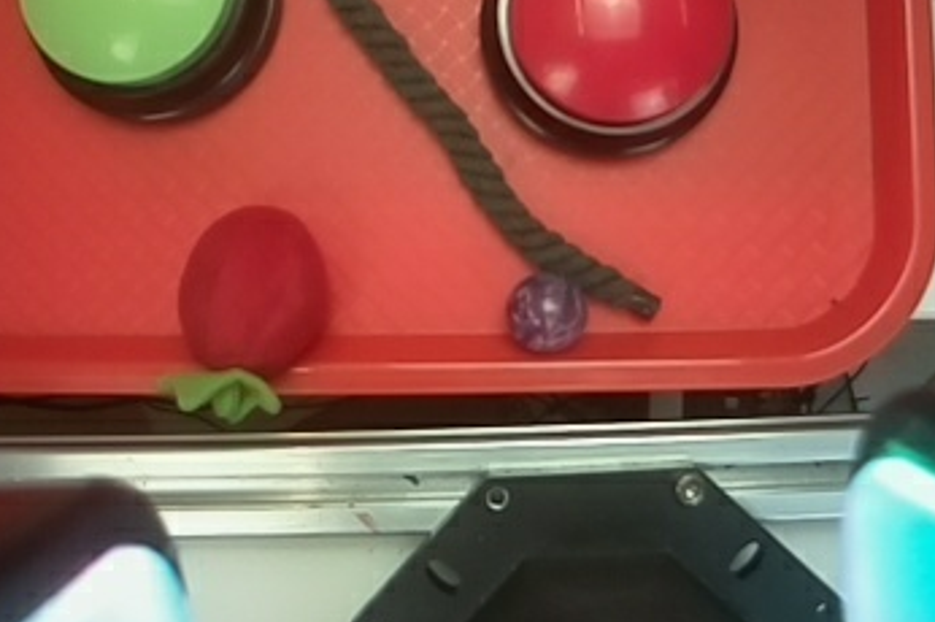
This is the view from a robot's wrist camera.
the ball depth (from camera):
0.28 m
